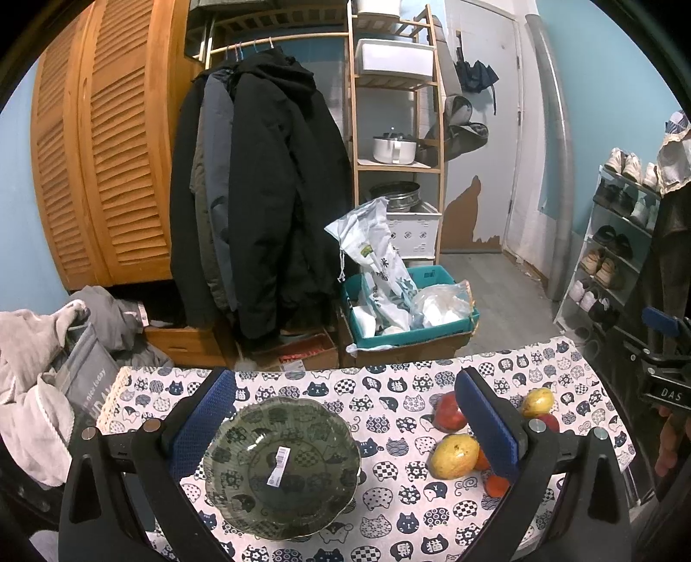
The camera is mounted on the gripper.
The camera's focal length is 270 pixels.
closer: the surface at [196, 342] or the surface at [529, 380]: the surface at [529, 380]
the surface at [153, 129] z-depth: 456 mm
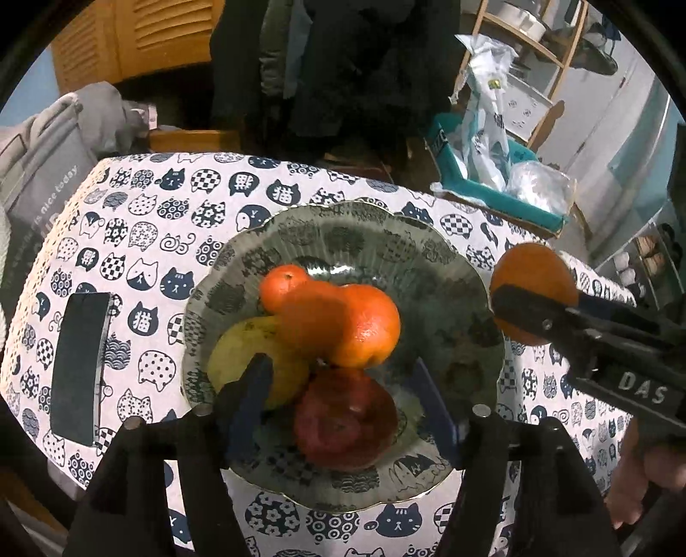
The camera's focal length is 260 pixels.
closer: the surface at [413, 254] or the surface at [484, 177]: the surface at [413, 254]
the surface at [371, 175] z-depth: 655 mm
